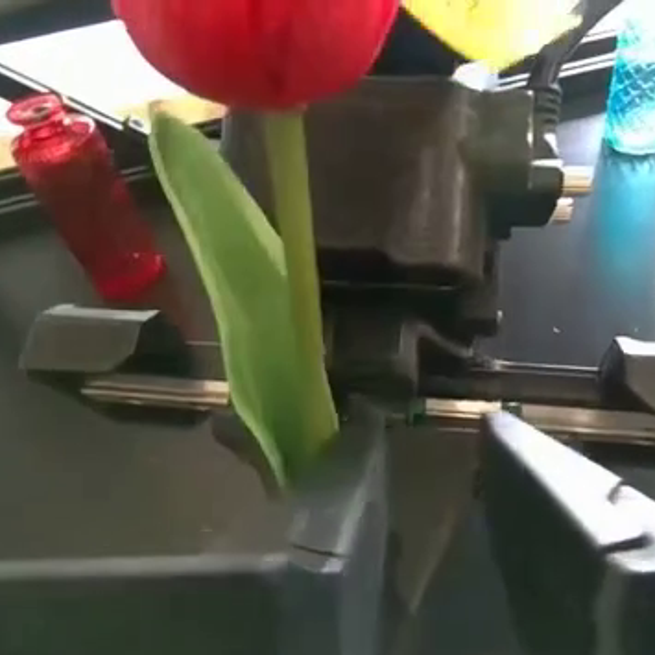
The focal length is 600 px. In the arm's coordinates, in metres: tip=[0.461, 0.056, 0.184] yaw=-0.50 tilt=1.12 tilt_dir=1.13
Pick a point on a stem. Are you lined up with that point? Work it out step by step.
Stem: pixel (296, 277)
Where the gripper would land if lowered vertically: (455, 529)
Gap right in the picture ≈ -0.018 m
Gap up in the picture ≈ 0.000 m
Picture right, in the arm's axes = (cos(yaw), sin(yaw)) = (cos(-0.50), sin(-0.50)) = (0.878, -0.479)
Picture up, in the arm's axes = (-sin(yaw), cos(yaw)) = (0.479, 0.878)
Move = gap right × picture right + gap up × picture up = -0.018 × (0.878, -0.479) + 0.000 × (0.479, 0.878) = (-0.016, 0.009) m
New position = tip + move = (0.461, 0.056) + (-0.016, 0.009) = (0.445, 0.065) m
Length of the move = √((-0.016)² + 0.009²) = 0.018 m
Lined up (within 0.02 m)? 0.018 < 0.02, so yes
